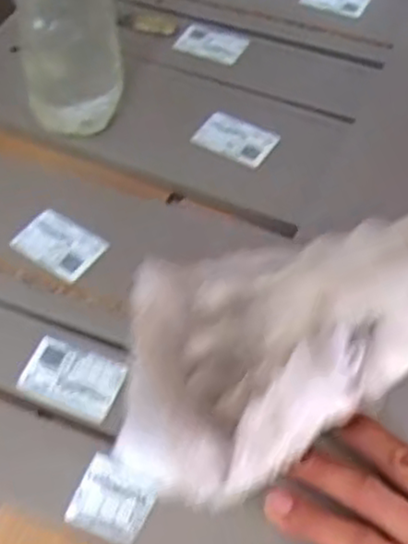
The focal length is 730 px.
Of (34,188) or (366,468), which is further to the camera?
(34,188)

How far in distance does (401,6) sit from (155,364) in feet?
1.465

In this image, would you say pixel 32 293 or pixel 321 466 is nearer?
pixel 321 466

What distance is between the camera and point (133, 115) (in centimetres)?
58.3

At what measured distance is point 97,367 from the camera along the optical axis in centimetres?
45.3

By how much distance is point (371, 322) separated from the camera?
0.370 metres

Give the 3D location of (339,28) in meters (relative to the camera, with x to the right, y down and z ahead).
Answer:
(0.126, -0.227, 0.671)

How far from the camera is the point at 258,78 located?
621mm

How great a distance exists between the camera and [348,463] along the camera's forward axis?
38.4cm

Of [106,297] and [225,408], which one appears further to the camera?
[106,297]

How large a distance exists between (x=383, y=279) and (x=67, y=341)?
20.4 cm

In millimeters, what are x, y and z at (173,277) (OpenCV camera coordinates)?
(-20, 3, 463)

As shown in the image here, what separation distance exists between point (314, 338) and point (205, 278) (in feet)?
0.363

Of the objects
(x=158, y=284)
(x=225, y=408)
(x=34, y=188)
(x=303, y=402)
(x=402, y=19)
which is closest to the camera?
(x=303, y=402)

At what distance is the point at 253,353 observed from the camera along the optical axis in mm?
410

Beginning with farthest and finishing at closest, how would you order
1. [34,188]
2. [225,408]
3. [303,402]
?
[34,188]
[225,408]
[303,402]

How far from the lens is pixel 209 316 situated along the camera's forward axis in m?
0.441

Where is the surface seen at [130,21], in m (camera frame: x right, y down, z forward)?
(-0.068, -0.231, 0.659)

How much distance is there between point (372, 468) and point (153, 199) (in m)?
0.259

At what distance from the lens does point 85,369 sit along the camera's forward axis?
0.451m

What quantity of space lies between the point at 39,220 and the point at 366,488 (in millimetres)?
288

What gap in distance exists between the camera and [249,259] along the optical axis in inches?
18.40

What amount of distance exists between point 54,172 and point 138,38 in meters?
0.175
